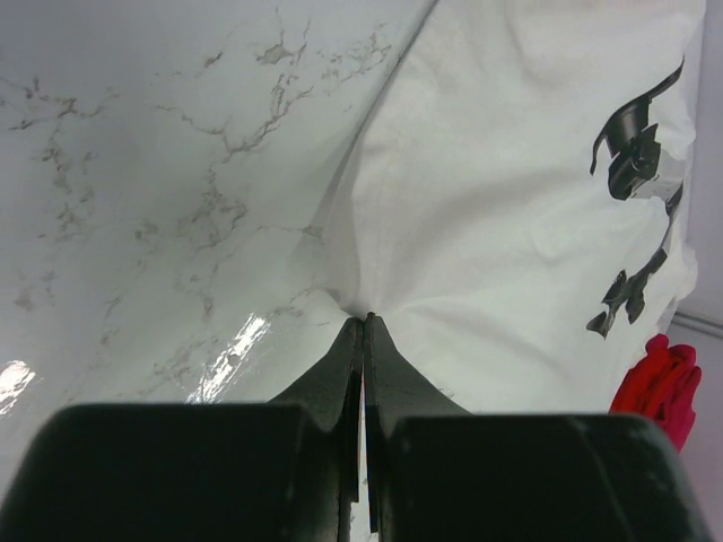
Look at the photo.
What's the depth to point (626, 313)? 20.7 inches
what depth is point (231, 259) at 6.0 inches
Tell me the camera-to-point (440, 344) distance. 9.8 inches
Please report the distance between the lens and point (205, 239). 5.7 inches
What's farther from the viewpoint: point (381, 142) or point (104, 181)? point (381, 142)
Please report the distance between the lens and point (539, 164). 10.9 inches
